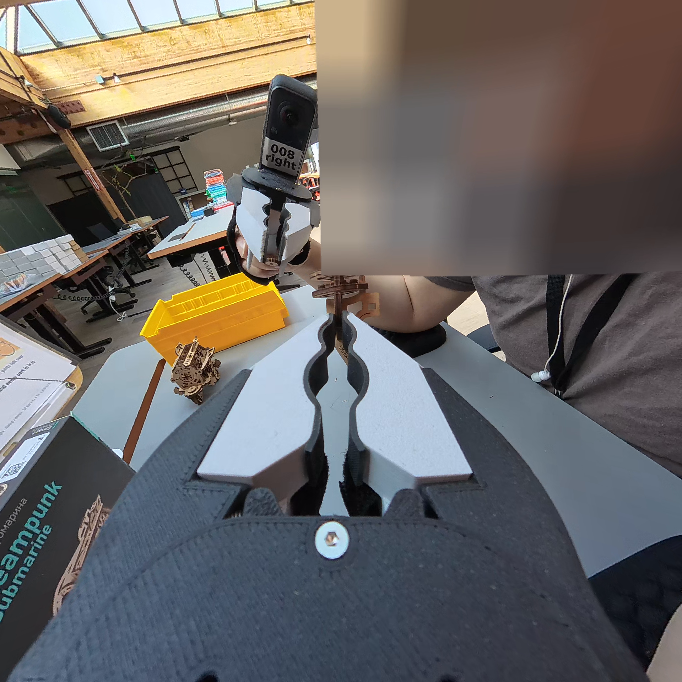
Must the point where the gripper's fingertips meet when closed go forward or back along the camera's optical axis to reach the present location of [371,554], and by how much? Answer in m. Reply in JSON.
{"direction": "back", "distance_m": 0.104}

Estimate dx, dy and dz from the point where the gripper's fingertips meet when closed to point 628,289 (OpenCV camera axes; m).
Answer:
(0.252, -0.031, 0.098)

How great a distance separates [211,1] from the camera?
4819mm

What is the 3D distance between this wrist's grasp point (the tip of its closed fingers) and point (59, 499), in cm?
27.4

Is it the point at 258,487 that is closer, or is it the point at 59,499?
the point at 258,487

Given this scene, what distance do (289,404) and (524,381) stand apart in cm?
41.3

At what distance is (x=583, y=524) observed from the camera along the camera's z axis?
25.2 centimetres

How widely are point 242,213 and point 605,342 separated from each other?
36.0cm

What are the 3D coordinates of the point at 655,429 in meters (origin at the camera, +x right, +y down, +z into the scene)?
(0.283, 0.080, 0.257)

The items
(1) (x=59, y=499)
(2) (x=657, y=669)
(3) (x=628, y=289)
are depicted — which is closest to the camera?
(2) (x=657, y=669)

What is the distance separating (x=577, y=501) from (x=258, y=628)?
342 millimetres

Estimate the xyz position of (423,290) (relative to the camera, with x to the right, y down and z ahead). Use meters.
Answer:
(0.130, -0.080, 0.454)

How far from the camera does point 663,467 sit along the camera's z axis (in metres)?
0.28

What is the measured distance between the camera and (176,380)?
1.630 ft

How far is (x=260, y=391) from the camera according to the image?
0.287 feet

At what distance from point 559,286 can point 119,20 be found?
25.510 feet

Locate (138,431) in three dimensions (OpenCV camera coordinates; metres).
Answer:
(-0.346, 0.154, 0.489)

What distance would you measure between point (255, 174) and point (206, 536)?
0.32 metres

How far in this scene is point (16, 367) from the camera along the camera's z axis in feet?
1.16

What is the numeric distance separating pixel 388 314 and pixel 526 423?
0.780 feet

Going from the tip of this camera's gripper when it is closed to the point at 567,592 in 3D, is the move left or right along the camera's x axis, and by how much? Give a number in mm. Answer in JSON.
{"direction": "right", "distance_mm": 38}

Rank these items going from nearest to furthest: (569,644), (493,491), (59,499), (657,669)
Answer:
(569,644) → (493,491) → (657,669) → (59,499)

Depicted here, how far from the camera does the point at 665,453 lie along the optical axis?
265 millimetres

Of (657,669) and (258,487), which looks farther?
(657,669)

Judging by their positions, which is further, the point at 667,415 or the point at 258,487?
the point at 667,415

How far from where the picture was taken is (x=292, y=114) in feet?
0.88

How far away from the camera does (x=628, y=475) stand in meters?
0.28
